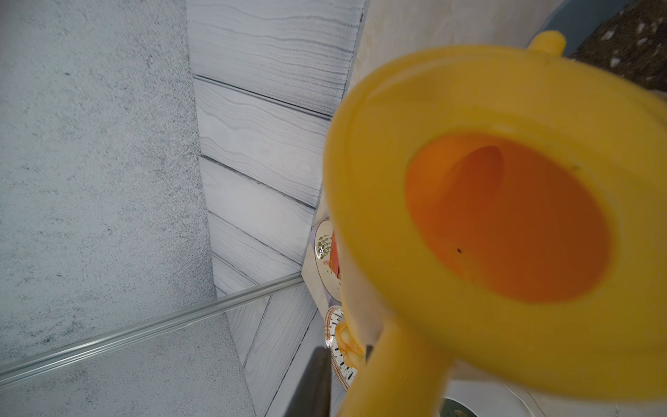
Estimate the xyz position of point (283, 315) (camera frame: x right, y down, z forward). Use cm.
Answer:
(-17.4, 26.8, 70.6)

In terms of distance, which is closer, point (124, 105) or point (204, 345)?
point (124, 105)

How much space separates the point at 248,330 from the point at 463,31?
743mm

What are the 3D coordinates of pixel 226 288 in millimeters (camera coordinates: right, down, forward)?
(-335, 187, 680)

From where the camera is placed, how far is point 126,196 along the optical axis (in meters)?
0.403

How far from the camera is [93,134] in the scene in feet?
1.088

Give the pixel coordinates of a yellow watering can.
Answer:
[487,223]

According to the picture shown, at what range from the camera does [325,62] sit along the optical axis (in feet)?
1.347

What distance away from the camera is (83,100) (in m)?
0.308

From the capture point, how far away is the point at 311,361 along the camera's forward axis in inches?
3.29

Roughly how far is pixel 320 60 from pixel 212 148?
0.799 ft

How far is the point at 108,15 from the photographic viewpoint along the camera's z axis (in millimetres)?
277

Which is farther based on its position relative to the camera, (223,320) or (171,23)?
(223,320)

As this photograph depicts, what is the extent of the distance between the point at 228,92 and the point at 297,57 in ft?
0.417

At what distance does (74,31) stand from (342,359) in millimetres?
673

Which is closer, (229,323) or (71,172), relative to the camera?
(71,172)

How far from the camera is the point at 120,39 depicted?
29.3cm

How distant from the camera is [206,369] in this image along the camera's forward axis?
571 mm
